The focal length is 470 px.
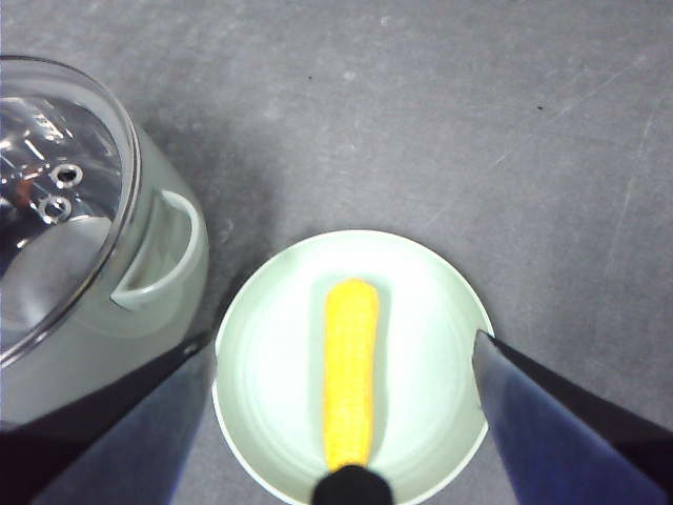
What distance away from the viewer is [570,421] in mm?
87

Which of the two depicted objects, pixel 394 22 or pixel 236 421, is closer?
pixel 236 421

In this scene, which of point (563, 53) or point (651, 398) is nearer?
point (651, 398)

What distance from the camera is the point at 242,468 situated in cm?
33.2

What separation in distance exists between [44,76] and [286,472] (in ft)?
1.051

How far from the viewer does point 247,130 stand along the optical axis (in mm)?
463

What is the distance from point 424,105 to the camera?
18.02 inches

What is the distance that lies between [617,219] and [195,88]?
416mm

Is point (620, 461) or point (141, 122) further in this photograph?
point (141, 122)

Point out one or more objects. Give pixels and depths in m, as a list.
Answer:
- plate (263,347): 0.362 m

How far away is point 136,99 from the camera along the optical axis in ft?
1.618

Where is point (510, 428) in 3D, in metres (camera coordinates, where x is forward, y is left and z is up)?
(0.109, -0.038, -0.041)

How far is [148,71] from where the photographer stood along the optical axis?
0.510 m

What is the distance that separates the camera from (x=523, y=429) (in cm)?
10.4

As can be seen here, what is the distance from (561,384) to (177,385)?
0.082m

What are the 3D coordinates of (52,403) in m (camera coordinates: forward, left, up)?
(0.273, 0.168, -0.088)

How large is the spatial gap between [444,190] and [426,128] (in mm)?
70

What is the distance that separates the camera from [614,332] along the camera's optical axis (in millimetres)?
349
